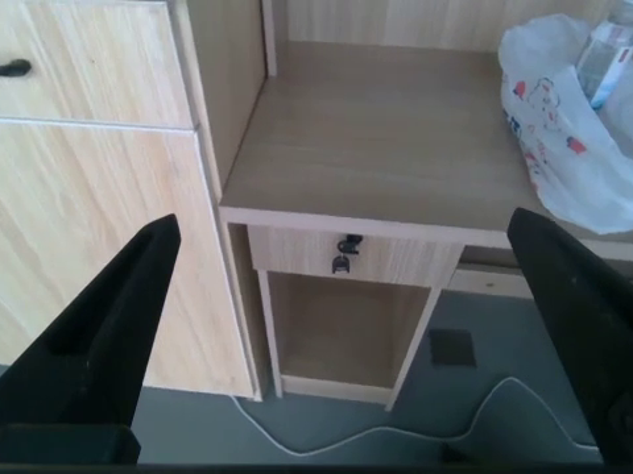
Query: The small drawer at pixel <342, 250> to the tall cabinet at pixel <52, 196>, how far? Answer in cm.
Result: 41.1
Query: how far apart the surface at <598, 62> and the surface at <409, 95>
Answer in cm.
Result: 25.9
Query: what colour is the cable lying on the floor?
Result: the cable on the floor is white.
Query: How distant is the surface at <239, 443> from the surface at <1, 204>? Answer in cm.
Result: 75.9
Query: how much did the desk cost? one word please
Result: unknown
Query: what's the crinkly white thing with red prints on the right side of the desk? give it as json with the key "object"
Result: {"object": "plastic bag"}
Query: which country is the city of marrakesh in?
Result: marrakesh is in morocco.
